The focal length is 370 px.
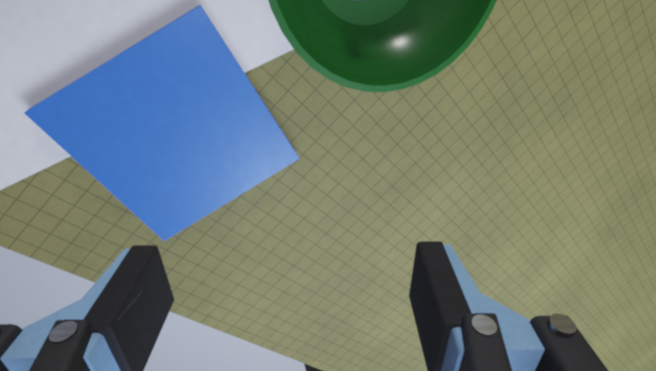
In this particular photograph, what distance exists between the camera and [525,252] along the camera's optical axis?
0.309 meters

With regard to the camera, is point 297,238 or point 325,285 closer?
point 297,238

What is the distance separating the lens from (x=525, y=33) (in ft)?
0.684

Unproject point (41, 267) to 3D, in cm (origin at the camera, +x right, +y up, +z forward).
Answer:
(-71.3, -20.5, 93.8)

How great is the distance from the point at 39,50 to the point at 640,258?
0.498m

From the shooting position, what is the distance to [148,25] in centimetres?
15.4

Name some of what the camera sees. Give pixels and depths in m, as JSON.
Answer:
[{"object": "tile", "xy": [168, 125], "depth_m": 0.170}]

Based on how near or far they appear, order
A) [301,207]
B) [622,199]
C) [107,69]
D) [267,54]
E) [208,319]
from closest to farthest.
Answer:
1. [107,69]
2. [267,54]
3. [301,207]
4. [208,319]
5. [622,199]

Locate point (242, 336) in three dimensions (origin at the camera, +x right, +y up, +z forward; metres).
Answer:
(-0.059, -0.105, 0.261)

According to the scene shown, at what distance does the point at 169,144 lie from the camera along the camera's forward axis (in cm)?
17.5

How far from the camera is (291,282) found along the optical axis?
24.9cm

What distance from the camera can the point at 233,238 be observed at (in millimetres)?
219

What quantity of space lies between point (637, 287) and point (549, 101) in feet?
0.970

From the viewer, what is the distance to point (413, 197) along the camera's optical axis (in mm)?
244

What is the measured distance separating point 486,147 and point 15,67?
24.7 cm

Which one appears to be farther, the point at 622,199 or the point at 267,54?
the point at 622,199

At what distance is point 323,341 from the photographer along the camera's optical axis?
28.9 centimetres

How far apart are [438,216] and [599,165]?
0.138 m
